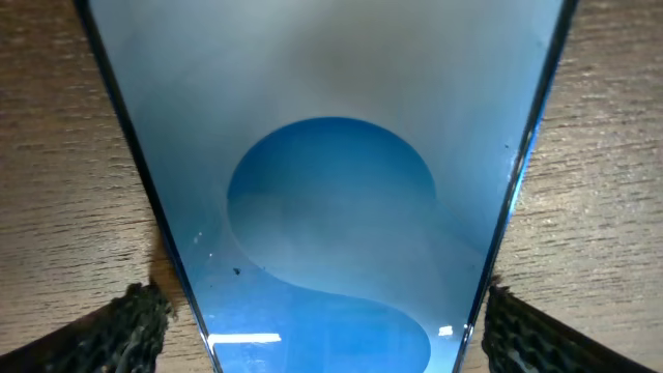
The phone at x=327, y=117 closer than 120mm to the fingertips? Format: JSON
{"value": true}
